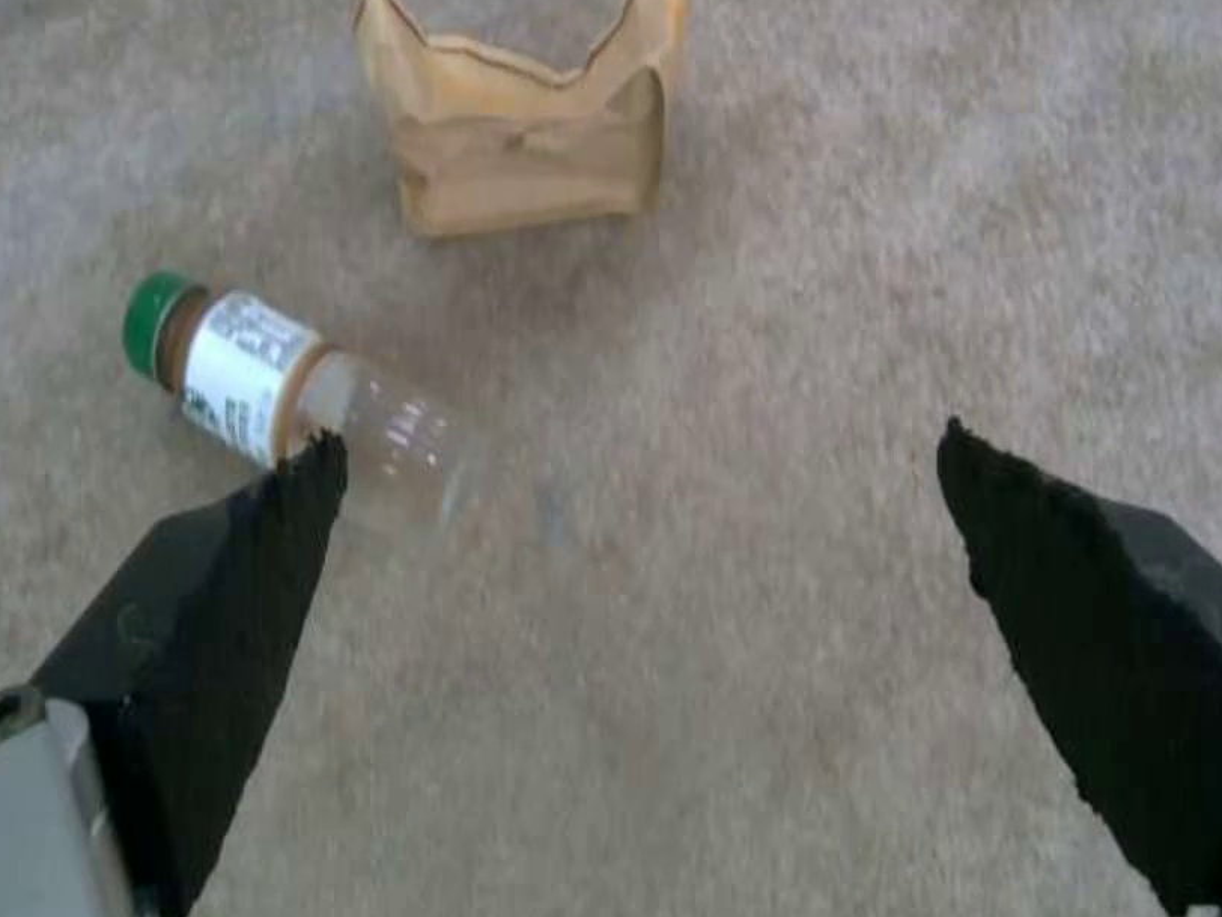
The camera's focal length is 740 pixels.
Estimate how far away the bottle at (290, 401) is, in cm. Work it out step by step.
Real size ≈ 16.0 cm
Endpoints: (128, 309), (459, 497)
Size in the image = √((459 − 128)² + (497 − 309)²) = 381 px
Distance from the camera = focal length × real size / size in the image = 740 × 16.0 / 381 = 31.1 cm
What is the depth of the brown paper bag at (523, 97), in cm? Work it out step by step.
Real size ≈ 12.9 cm
Endpoints: (384, 108), (673, 86)
Size in the image = √((673 − 384)² + (108 − 86)²) = 290 px
Distance from the camera = focal length × real size / size in the image = 740 × 12.9 / 290 = 32.9 cm
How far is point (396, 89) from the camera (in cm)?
32.4
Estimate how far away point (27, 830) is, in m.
0.061
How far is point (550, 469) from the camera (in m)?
0.360
